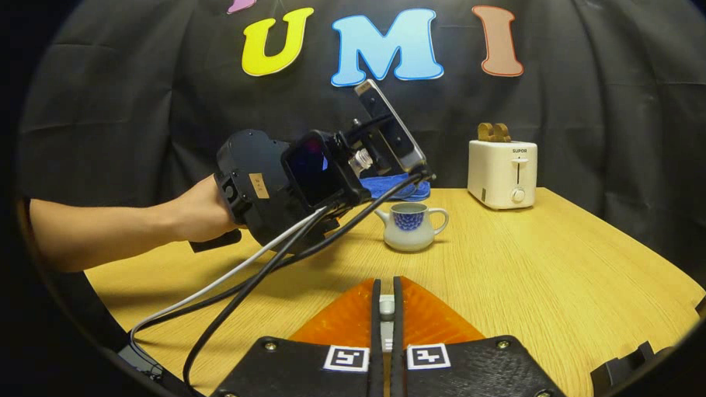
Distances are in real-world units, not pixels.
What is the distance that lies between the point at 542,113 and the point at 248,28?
1133 millimetres

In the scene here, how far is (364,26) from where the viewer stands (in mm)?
614

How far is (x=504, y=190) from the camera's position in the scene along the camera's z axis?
451 mm

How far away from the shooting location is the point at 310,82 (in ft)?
2.33

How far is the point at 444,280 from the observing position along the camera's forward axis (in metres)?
0.27

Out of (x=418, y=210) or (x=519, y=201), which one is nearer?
(x=418, y=210)

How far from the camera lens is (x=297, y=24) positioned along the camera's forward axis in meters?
0.65

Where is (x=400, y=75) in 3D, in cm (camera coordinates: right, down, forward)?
(13.3, -41.1, 63.9)

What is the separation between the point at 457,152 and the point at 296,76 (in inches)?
23.30

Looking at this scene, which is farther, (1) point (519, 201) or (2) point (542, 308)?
(1) point (519, 201)

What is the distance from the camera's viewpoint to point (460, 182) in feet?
2.29

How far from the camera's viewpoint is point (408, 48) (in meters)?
0.60

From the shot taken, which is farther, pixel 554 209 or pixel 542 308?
pixel 554 209

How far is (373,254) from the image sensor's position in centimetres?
35.3

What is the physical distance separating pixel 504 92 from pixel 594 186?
458 millimetres

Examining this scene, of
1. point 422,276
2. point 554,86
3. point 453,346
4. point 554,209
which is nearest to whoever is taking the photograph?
point 453,346

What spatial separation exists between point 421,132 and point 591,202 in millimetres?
625

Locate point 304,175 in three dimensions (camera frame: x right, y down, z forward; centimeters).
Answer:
(-3.7, -1.9, 18.5)

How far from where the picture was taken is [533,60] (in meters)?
0.51

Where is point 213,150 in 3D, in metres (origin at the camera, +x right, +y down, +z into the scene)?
(-0.549, -0.192, 0.835)

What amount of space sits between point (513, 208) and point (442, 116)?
368 mm

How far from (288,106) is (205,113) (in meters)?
0.38

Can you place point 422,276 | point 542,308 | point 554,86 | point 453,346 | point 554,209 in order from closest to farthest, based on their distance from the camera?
point 453,346, point 542,308, point 422,276, point 554,209, point 554,86
